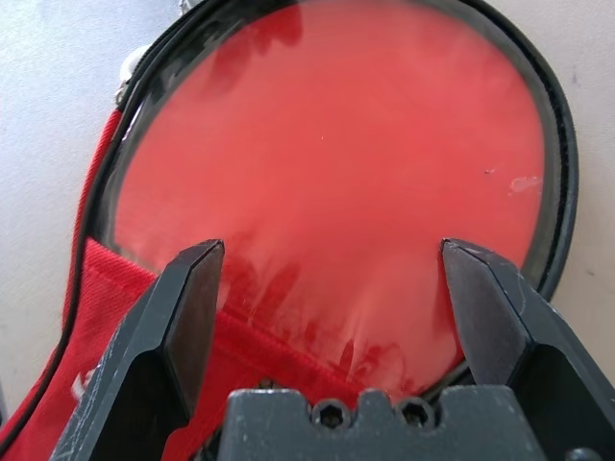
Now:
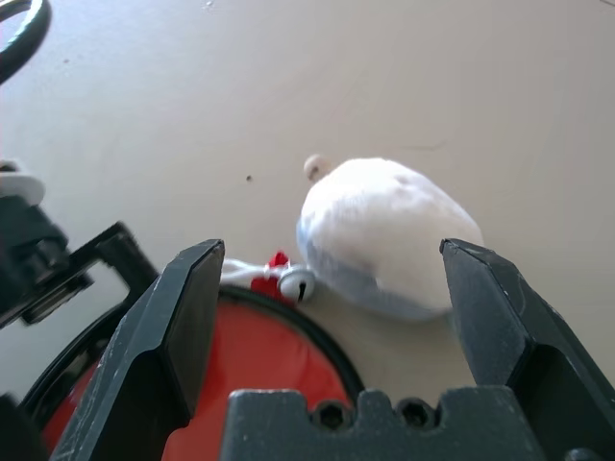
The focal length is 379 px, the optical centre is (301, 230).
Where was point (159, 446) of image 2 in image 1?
on the gripper
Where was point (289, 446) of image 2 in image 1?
on the gripper
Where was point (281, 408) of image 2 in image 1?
on the gripper
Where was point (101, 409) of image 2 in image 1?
on the gripper
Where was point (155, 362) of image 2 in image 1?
on the gripper
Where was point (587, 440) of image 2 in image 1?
on the gripper
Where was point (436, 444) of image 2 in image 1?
on the gripper
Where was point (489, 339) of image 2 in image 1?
on the gripper
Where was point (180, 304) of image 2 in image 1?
on the gripper
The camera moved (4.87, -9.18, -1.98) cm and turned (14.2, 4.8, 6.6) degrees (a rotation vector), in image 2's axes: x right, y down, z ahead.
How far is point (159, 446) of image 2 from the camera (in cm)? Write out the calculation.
Match in image 1: it moves with the camera, so can't triangulate
Depth ≈ 8.0 cm
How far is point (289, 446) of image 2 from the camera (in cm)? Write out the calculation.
Match in image 1: it moves with the camera, so can't triangulate
Depth ≈ 5.7 cm
